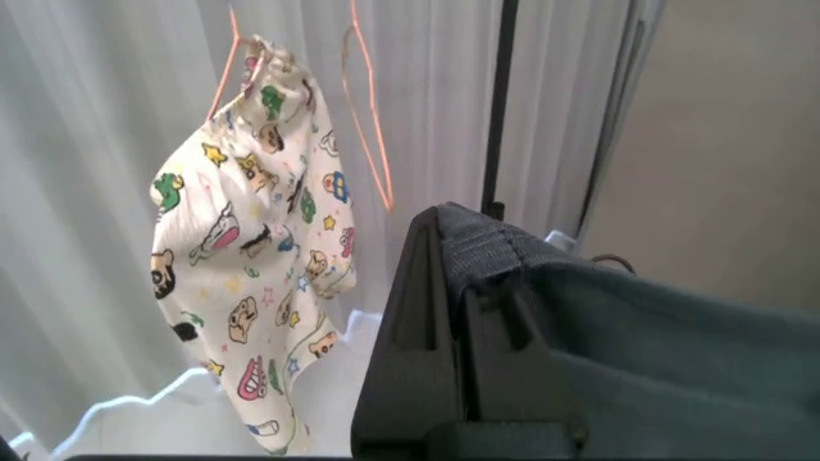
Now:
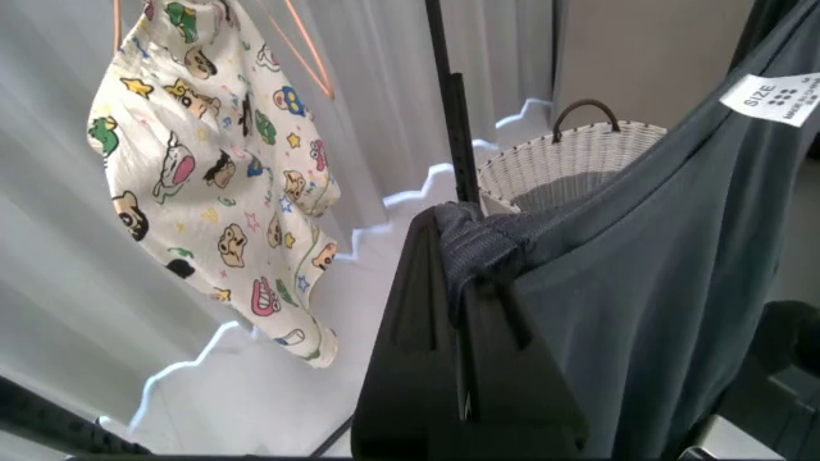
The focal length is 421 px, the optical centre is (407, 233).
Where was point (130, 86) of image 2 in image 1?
[207, 152]
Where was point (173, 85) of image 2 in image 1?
[245, 158]
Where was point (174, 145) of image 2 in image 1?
[227, 215]
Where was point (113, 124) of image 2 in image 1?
[180, 185]
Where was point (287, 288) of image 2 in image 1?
[277, 370]
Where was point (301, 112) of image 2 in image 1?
[344, 198]
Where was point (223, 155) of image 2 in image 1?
[265, 230]
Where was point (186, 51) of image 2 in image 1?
[263, 126]
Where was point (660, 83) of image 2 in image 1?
[684, 256]
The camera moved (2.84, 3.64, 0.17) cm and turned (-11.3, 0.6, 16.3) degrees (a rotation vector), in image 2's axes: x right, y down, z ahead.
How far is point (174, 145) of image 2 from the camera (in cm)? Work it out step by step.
In image 1: (227, 215)
Lens distortion: small
With the camera's turn undone = (227, 215) rotated by (11.3, -0.6, -16.3) degrees = (209, 185)
Parallax in y = 185 - 145 = 40 px
Pixels from centre = 185 - 233 = -48 px
Depth = (focal length × move down - pixels from centre × move ahead) / parallax = (421 × 3.64 - (-48) × 0.17) / 40 = (1532.44 - (-8.16)) / 40 = 1540.6 / 40 = 38.5 cm
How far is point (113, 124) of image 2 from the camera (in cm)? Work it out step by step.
In image 1: (180, 185)
Lens distortion: small
With the camera's turn undone = (180, 185) rotated by (11.3, -0.6, -16.3) degrees = (152, 169)
Parallax in y = 169 - 124 = 45 px
Pixels from centre = 169 - 233 = -64 px
Depth = (focal length × move down - pixels from centre × move ahead) / parallax = (421 × 3.64 - (-64) × 0.17) / 45 = (1532.44 - (-10.88)) / 45 = 1543.32 / 45 = 34.3 cm
